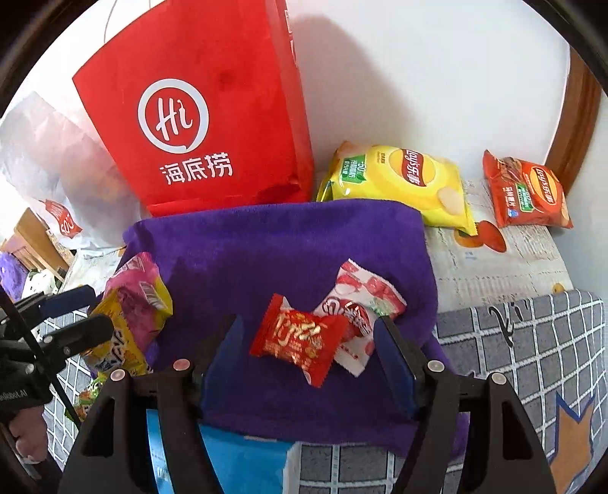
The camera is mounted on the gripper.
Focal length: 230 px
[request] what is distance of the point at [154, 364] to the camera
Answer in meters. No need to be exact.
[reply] 0.18
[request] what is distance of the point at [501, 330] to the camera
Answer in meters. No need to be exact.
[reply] 0.16
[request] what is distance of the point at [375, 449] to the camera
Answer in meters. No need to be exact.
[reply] 0.13
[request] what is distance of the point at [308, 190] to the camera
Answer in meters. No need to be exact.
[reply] 0.25
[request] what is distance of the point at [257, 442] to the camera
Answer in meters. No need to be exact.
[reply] 0.11
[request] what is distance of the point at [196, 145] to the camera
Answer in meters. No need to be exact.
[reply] 0.19
